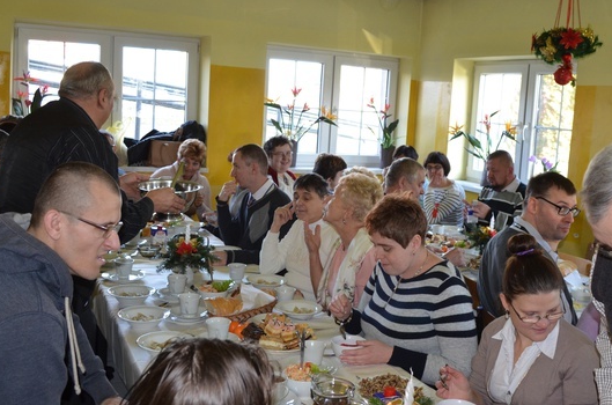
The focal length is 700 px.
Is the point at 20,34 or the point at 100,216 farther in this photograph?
the point at 20,34

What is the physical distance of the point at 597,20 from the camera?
5675mm

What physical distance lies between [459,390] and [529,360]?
26cm

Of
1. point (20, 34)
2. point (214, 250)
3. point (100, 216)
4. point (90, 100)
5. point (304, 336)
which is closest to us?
point (100, 216)

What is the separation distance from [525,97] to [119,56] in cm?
401

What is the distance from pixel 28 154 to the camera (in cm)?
303

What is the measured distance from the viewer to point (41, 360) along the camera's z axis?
5.41ft

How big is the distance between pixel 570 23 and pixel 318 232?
361cm

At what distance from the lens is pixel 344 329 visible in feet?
9.41

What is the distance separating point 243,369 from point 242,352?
44 millimetres

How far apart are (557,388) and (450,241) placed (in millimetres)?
2791

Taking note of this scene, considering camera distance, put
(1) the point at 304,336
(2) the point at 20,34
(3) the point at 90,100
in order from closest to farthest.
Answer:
(1) the point at 304,336 → (3) the point at 90,100 → (2) the point at 20,34

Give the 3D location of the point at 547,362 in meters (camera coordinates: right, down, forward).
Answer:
(0.76, 0.50, 2.16)

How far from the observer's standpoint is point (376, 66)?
8.01 m

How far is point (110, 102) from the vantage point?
336cm

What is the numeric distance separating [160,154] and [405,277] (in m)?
4.63

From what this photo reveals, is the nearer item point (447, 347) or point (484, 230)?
point (447, 347)

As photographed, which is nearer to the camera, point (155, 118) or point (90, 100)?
point (90, 100)

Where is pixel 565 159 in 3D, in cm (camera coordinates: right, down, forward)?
(241, -40, 635)

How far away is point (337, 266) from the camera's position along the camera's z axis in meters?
3.46

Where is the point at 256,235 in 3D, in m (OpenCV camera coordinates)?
(-0.31, 0.21, 4.45)

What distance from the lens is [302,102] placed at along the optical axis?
25.1 ft

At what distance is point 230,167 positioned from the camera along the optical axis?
7.04m
